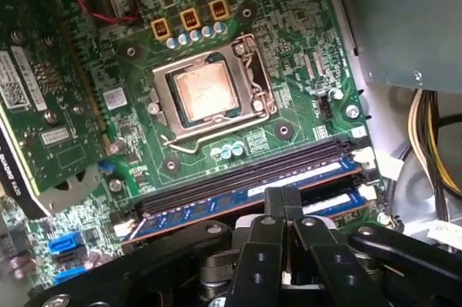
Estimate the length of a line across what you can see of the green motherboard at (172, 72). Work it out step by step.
True size ≈ 17.5 cm
Edge pixels: (13, 128), (335, 15)
Apparent size = √((335 − 13)² + (128 − 15)²) = 341 px
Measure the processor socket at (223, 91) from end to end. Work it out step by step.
True size ≈ 7.2 cm
Edge pixels: (158, 116), (266, 75)
Apparent size = √((266 − 158)² + (116 − 75)²) = 116 px
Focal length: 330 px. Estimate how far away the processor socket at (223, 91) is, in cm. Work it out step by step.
Distance = focal length × true size / apparent size = 330 × 7.2 / 116 = 20.5 cm
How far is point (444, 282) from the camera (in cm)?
8.7
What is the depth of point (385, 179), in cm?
21.3
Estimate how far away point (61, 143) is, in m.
0.164
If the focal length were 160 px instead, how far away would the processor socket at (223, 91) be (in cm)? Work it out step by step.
Distance = focal length × true size / apparent size = 160 × 7.2 / 116 = 9.9 cm
